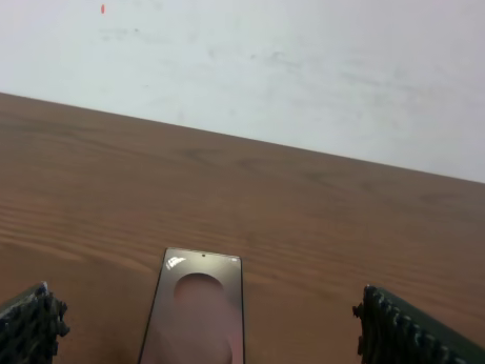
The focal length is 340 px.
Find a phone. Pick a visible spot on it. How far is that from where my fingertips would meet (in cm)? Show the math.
Where the fingertips would meet: at (214, 305), depth ≈ 9.5 cm
Phone: at (193, 340), depth ≈ 26.7 cm
Ahead = object depth - fingertip depth = 26.7 - 9.5 = 17.2 cm
Right of the fingertips ≈ -1.9 cm
Down from the fingertips ≈ 8.8 cm
Straight-line distance = √(ahead² + right² + down²) = √(17.2² + (-1.9)² + 8.8²) = 19.4 cm
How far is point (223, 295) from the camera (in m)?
0.31
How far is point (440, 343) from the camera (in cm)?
6.5
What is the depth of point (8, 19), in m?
0.52
